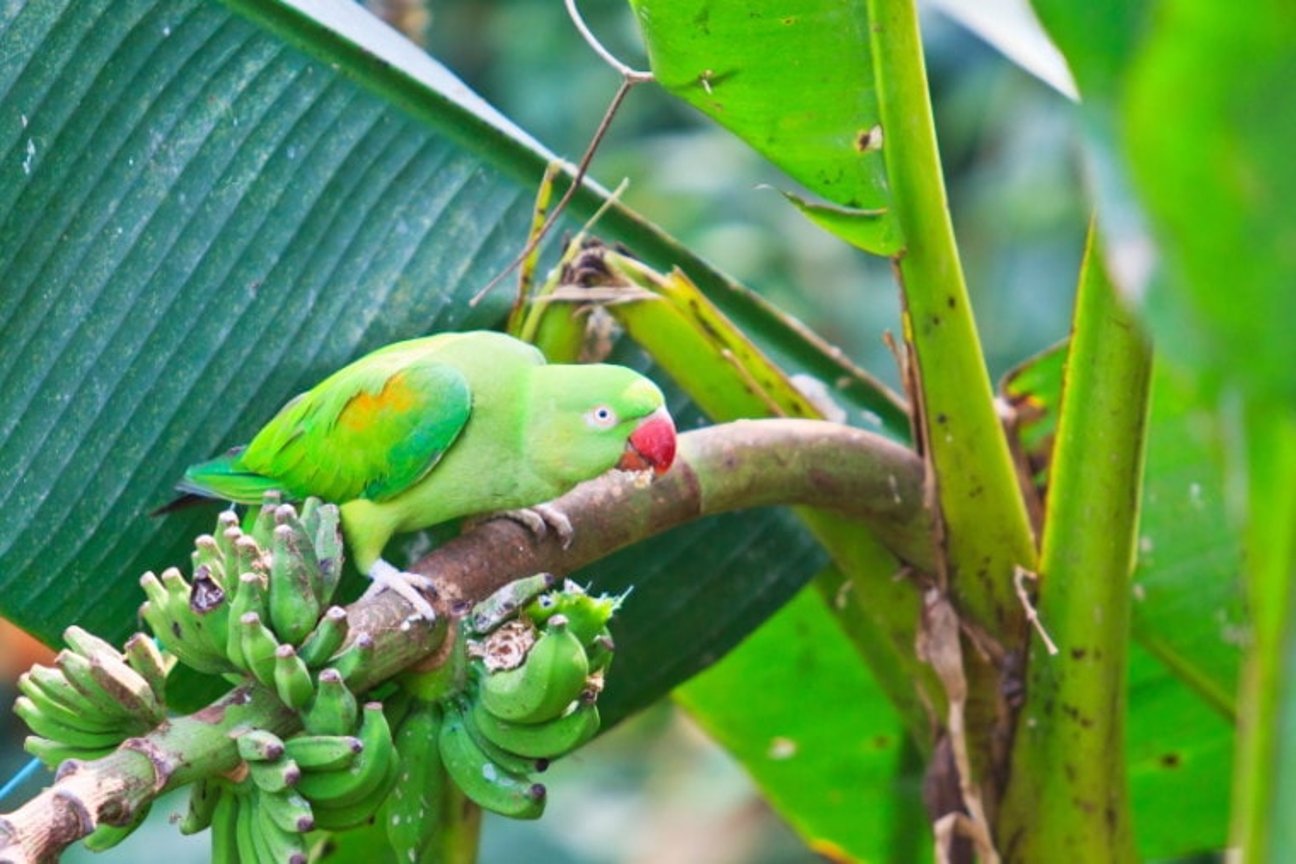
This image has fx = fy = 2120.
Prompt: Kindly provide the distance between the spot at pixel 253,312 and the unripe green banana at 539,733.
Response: 0.37 m

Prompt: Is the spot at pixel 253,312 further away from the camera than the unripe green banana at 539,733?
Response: yes

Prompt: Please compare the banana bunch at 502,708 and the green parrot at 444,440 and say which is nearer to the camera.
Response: the banana bunch

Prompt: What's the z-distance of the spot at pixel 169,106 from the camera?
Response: 1.22 m

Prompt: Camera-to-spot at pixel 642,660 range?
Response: 1.37 m

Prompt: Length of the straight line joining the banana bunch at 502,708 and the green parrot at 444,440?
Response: 0.24 m

